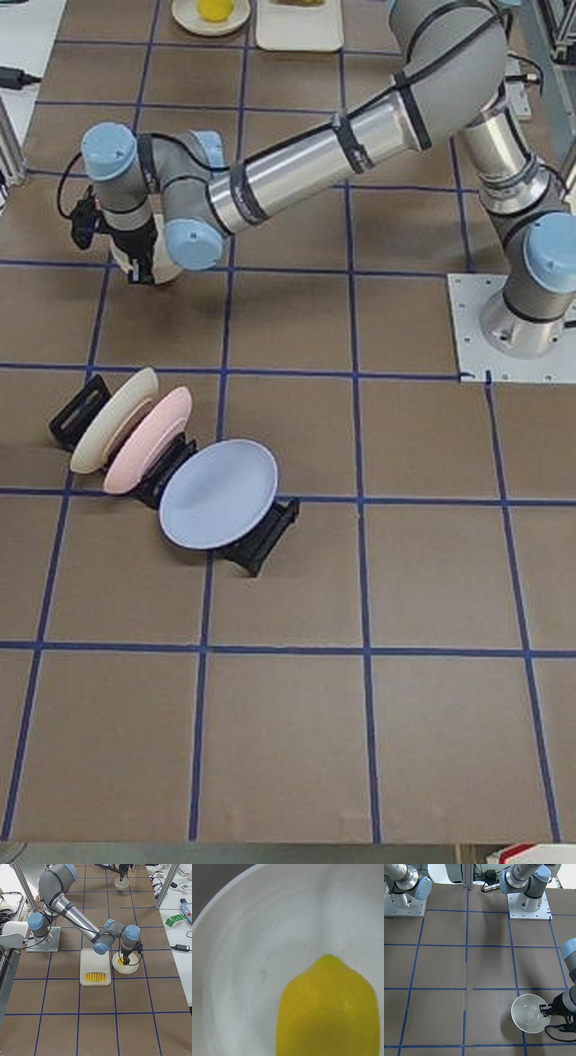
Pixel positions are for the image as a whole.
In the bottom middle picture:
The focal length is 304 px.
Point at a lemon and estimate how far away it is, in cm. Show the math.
Pixel: (329, 1036)
Edge pixels: (275, 1039), (379, 1039)
Span in pixels = 379 - 275 = 104 px
Actual span ≈ 5.4 cm
Depth = focal length * actual span / span in pixels = 304 * 5.4 / 104 = 15.8 cm
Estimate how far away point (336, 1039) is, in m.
0.146
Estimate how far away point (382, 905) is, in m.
0.190
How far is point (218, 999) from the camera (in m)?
0.201
